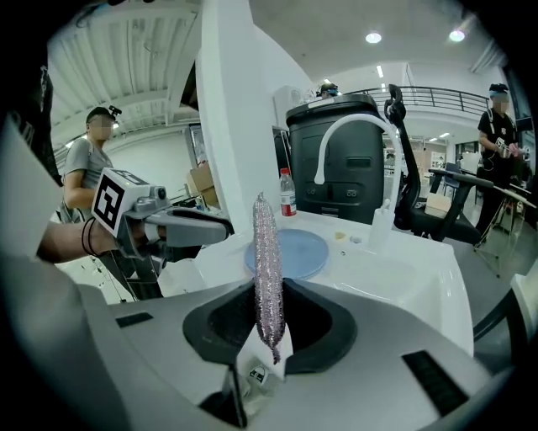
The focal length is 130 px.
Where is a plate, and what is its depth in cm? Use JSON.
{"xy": [294, 252], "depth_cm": 40.2}
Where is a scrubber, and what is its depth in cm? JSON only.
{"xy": [269, 279], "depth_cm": 8.9}
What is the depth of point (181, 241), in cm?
12.4
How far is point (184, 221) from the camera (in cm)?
12.7
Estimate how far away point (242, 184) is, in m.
0.523
